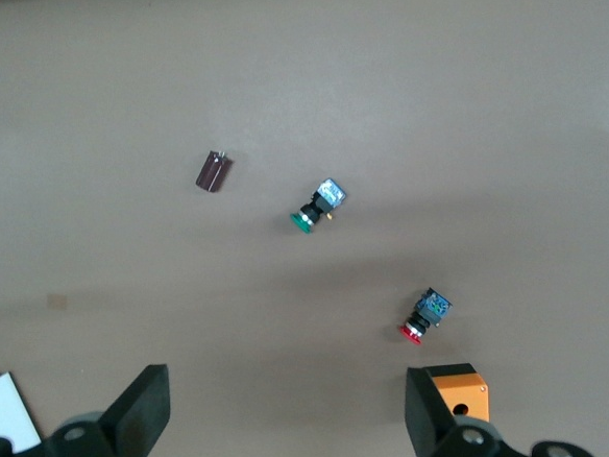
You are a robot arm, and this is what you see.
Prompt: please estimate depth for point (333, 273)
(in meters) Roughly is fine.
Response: roughly 0.59 metres

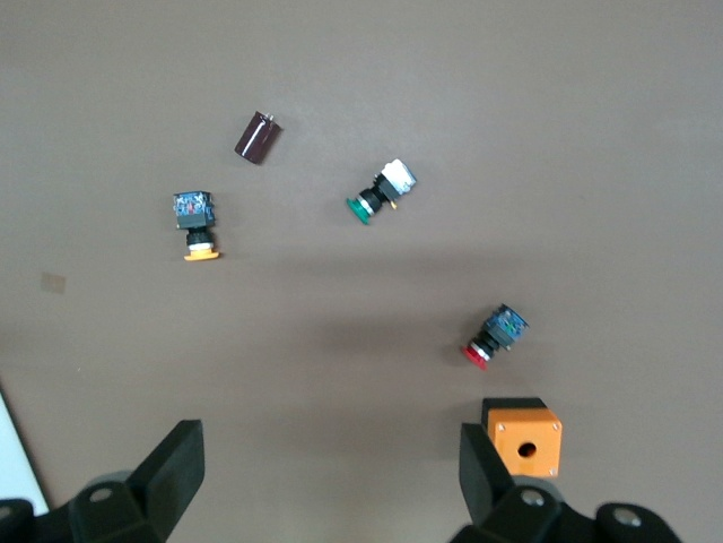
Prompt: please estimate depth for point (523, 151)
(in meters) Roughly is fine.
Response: roughly 0.51 metres

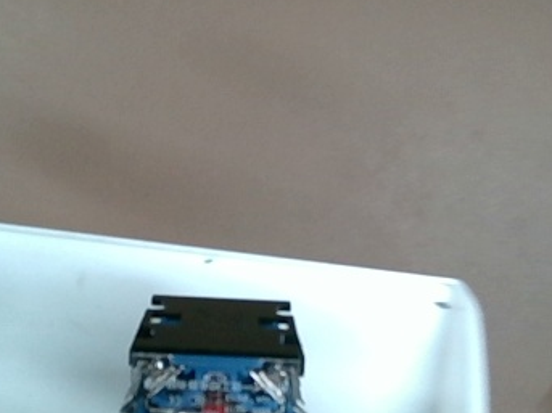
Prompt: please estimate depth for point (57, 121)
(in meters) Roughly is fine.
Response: roughly 0.46 metres

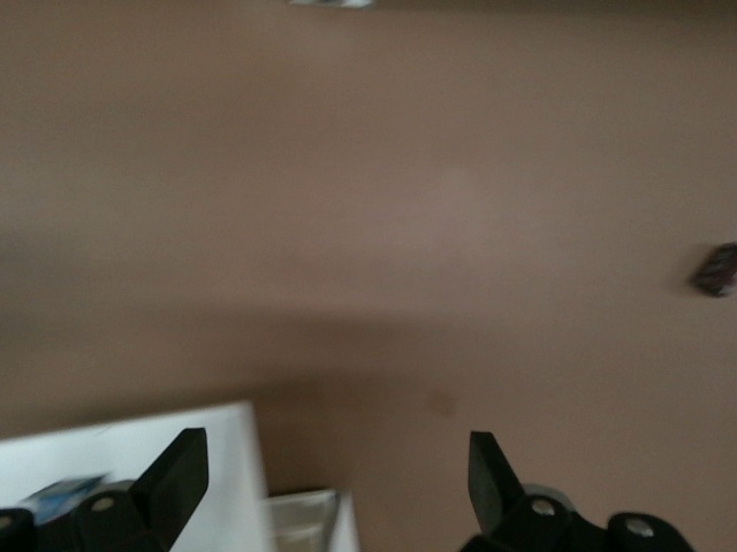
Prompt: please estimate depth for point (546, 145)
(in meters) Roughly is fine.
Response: roughly 0.47 metres

